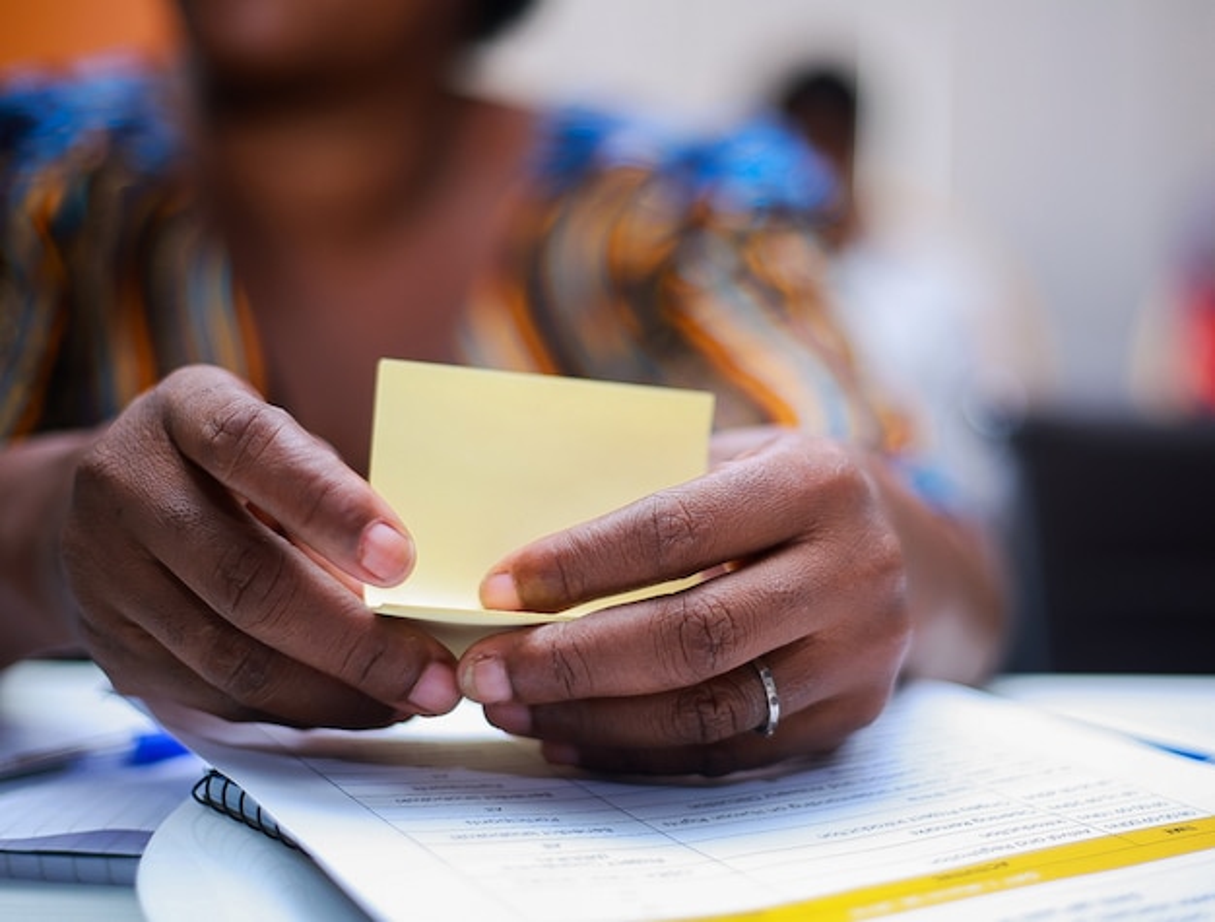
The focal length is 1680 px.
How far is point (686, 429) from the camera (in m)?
0.387
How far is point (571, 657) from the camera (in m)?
0.360
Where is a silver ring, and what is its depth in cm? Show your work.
Location: (767, 697)
Opposite edges: (761, 660), (771, 734)
Span in the image = √((771 - 761)² + (734 - 660)²) = 75 px
Real span ≈ 1.7 cm
Distance = focal length · real span / span in the image = 1680 · 1.7 / 75 = 38.1 cm
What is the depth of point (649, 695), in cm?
37.3
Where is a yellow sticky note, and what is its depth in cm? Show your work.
Location: (513, 468)
Opposite edges: (396, 511), (711, 402)
Span in the image = √((711 - 396)² + (511 - 402)²) = 333 px
Real span ≈ 7.4 cm
Distance = focal length · real span / span in the image = 1680 · 7.4 / 333 = 37.3 cm
